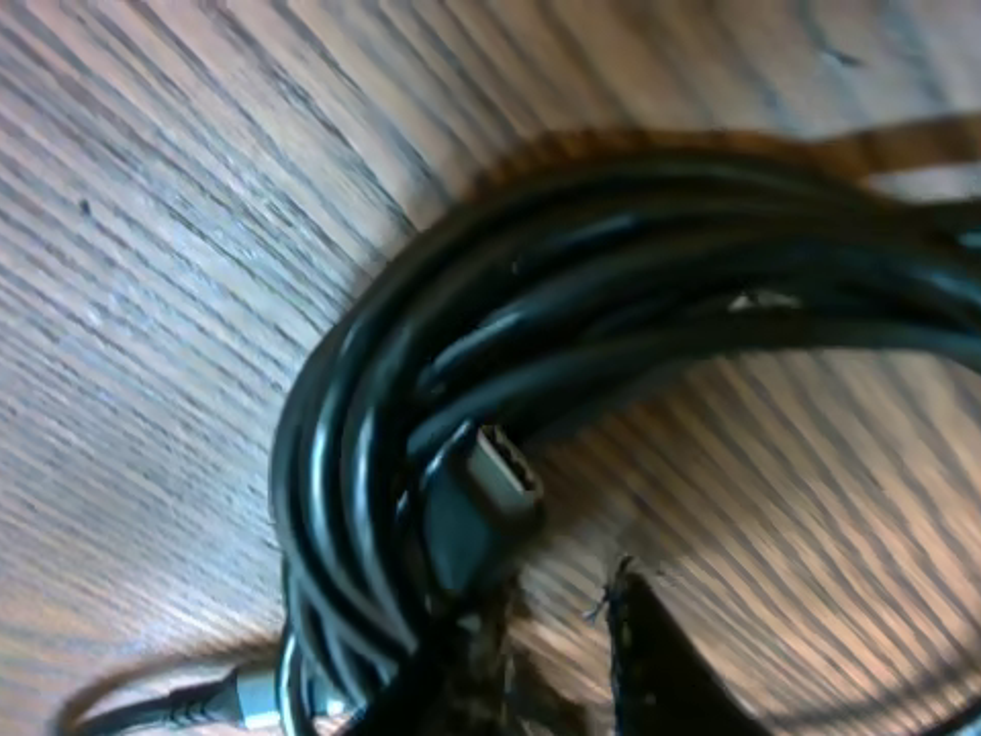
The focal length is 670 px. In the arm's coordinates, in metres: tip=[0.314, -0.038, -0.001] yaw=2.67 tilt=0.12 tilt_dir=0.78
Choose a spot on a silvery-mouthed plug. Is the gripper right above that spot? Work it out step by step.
Silvery-mouthed plug: at (503, 473)
Where the gripper would land: (560, 561)
Gap right in the picture ≈ -0.006 m
Gap up in the picture ≈ 0.027 m
Picture right, in the arm's axes = (cos(yaw), sin(yaw)) = (cos(2.67), sin(2.67)) = (-0.891, 0.454)
Picture up, in the arm's axes = (-sin(yaw), cos(yaw)) = (-0.454, -0.891)
Move = gap right * picture right + gap up * picture up = -0.006 * (-0.891, 0.454) + 0.027 * (-0.454, -0.891) = (-0.007, -0.027) m
New position = tip + move = (0.314, -0.038) + (-0.007, -0.027) = (0.307, -0.065) m
Length of the move = sqrt((-0.007)^2 + (-0.027)^2) = 0.028 m
Lined up (within 0.02 m)? 0.028 >= 0.02, so no
